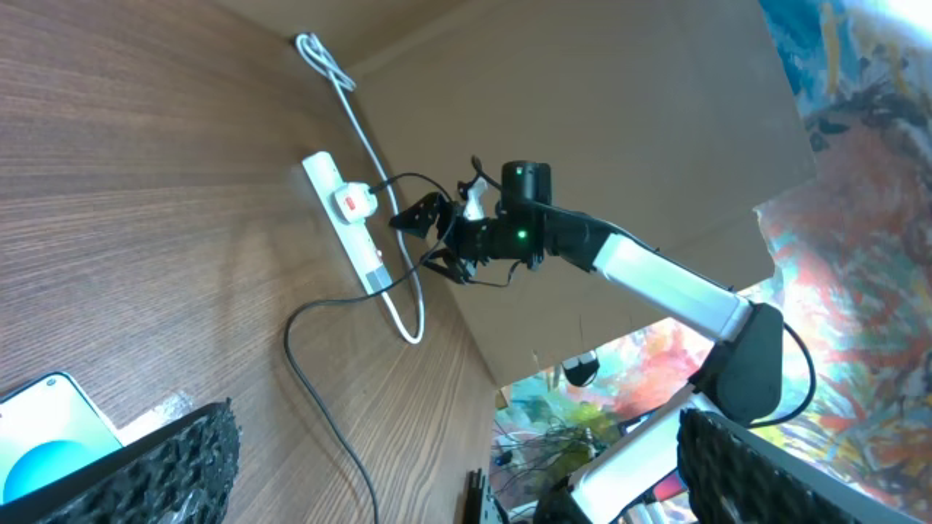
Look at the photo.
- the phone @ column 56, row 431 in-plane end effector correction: Left by 19.5 cm, down by 9.8 cm.
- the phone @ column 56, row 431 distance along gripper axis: 9.4 cm.
